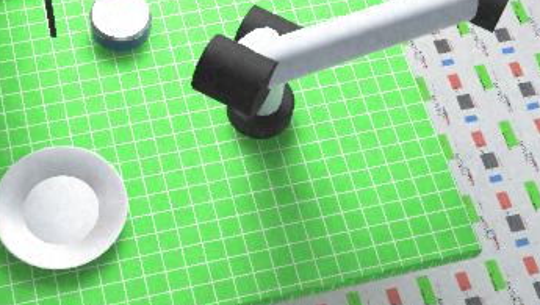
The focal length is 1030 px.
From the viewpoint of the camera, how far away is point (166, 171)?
1331 millimetres

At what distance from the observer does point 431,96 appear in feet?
7.648

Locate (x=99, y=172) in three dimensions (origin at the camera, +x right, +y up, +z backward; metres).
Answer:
(-0.217, -0.026, -1.307)

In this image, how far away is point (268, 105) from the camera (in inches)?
51.96

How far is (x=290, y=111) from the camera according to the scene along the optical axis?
1.349 m

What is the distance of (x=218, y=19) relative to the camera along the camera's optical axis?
4.739 ft

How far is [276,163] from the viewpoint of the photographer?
1351mm

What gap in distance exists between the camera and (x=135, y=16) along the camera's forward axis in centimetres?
139.2

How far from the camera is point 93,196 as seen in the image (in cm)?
130.1

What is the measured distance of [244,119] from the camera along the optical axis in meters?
1.336
